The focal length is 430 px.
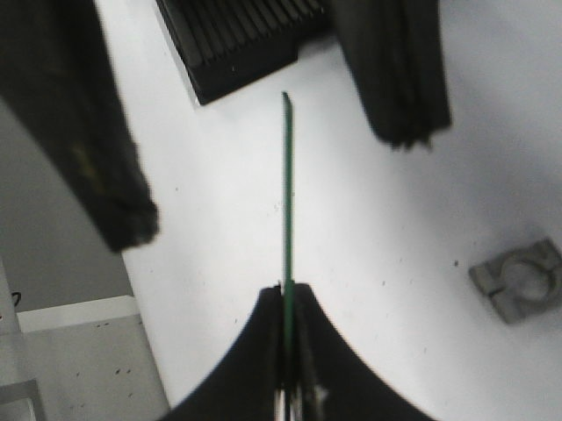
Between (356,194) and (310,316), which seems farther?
(356,194)

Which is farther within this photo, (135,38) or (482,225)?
(135,38)

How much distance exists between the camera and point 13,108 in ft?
0.33

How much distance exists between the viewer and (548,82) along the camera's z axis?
0.953 feet

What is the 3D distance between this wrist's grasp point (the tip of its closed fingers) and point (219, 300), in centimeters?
18.2

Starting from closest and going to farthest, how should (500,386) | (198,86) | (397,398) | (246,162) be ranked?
(397,398) < (500,386) < (246,162) < (198,86)

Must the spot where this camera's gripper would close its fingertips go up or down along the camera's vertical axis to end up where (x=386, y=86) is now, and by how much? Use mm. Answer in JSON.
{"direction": "up", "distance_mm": 61}

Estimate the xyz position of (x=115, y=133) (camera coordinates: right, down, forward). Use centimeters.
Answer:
(-4.1, -1.6, 10.4)

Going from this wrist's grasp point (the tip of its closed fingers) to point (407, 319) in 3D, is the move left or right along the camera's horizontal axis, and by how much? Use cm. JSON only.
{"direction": "right", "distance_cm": 7.4}

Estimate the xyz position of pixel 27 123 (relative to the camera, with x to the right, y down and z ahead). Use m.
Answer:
(-0.059, -0.018, 0.100)

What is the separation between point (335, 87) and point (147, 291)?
0.670 ft

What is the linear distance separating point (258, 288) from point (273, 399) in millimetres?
223

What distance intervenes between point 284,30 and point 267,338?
306 millimetres

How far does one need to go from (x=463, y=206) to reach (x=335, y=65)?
146 mm

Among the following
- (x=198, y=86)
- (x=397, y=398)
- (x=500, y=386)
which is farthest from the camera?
(x=198, y=86)

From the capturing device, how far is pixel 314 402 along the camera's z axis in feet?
0.21

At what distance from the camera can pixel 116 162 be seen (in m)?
0.10

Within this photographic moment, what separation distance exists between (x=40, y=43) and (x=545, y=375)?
0.901 feet

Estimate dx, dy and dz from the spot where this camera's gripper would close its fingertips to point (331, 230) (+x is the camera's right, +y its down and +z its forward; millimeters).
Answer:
(31, -12, 173)

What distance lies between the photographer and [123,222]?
10.7cm

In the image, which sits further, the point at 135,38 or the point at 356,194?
the point at 135,38

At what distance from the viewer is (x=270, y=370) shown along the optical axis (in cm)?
7.5

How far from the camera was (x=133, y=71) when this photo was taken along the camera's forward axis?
0.38 meters

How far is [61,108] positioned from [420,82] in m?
0.08

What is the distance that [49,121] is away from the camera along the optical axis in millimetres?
98

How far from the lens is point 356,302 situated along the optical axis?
0.890ft

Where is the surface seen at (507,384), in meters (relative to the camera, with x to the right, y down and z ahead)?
(0.124, 0.101, 0.240)
